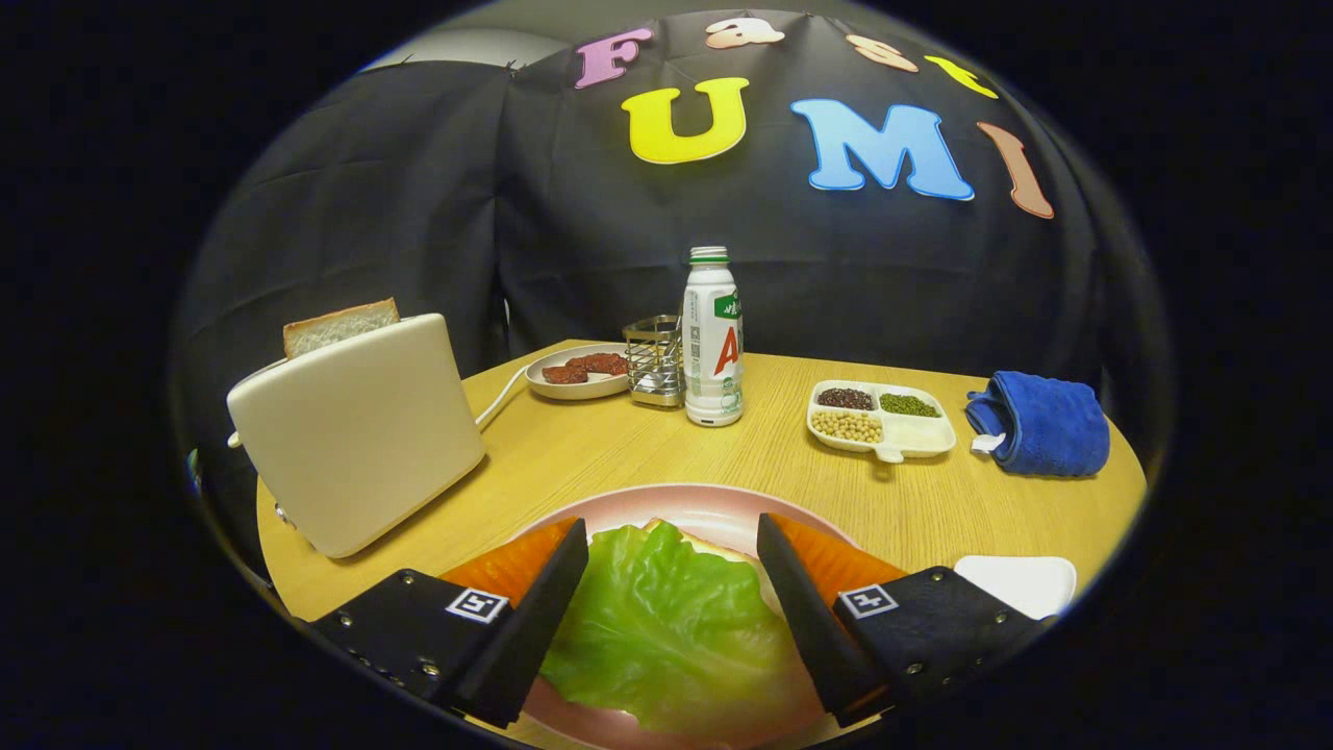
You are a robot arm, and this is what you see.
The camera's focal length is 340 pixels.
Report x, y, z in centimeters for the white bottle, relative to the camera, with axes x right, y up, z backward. (3.2, 6.6, -31.3)
